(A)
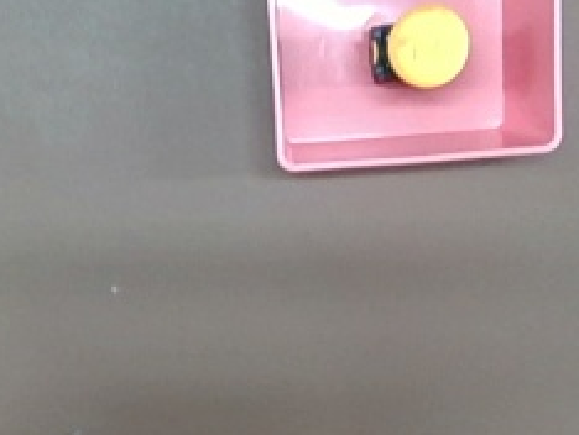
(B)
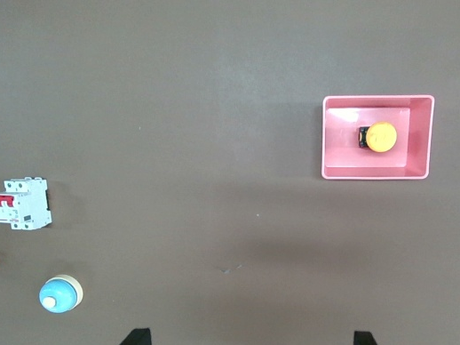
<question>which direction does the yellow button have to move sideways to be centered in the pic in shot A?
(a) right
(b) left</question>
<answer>(b) left</answer>
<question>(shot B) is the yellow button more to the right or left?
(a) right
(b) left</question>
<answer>(a) right</answer>
